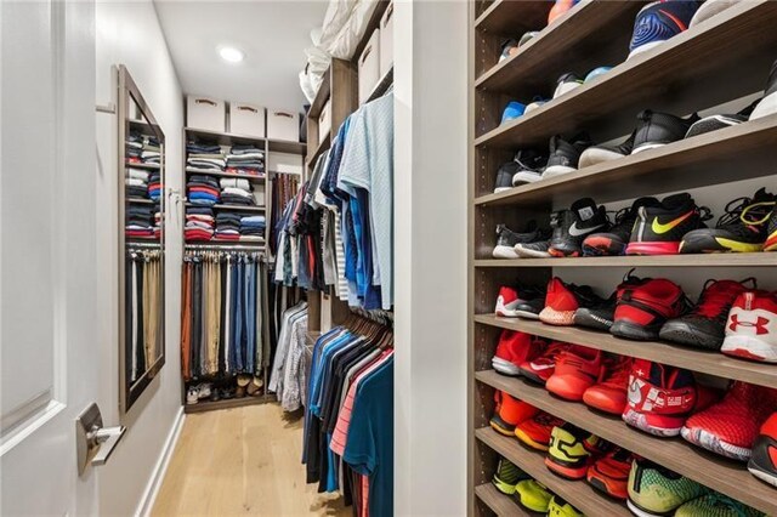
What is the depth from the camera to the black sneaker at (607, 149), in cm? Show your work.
Edges: (578, 162), (633, 142)
True span across the line of sight ≈ 13.6 cm
Apparent span = √((633 - 578)² + (162 - 142)²) = 59 px
Focal length ≈ 340 px
Distance = focal length × true span / apparent span = 340 × 13.6 / 59 = 78.4 cm
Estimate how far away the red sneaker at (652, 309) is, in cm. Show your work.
Edges: (614, 308), (685, 308)
True span across the line of sight ≈ 15.7 cm
Apparent span = 685 - 614 = 71 px
Distance = focal length × true span / apparent span = 340 × 15.7 / 71 = 75.2 cm
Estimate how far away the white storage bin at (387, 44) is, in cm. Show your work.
Edges: (386, 7), (386, 74)
True span across the line of sight ≈ 26.7 cm
Apparent span = 74 - 7 = 67 px
Distance = focal length × true span / apparent span = 340 × 26.7 / 67 = 135.5 cm
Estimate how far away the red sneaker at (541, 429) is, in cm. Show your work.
Edges: (547, 413), (528, 447)
True span across the line of sight ≈ 11.3 cm
Apparent span = √((547 - 528)² + (447 - 413)²) = 39 px
Distance = focal length × true span / apparent span = 340 × 11.3 / 39 = 98.5 cm
